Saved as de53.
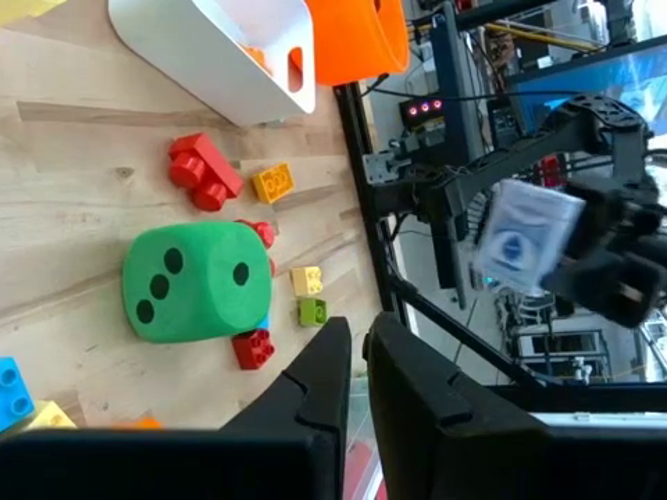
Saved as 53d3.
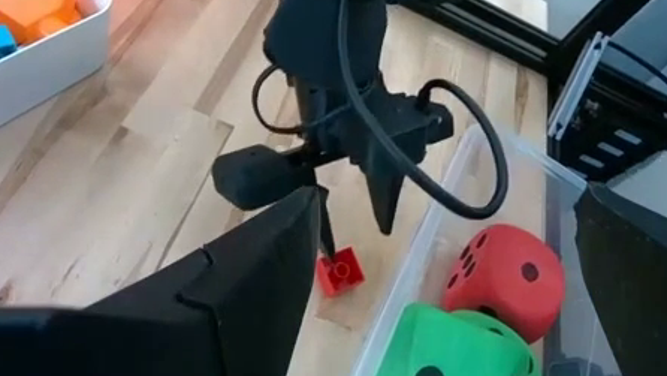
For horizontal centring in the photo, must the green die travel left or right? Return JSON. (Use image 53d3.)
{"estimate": "left"}
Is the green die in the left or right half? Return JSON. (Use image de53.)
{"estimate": "left"}
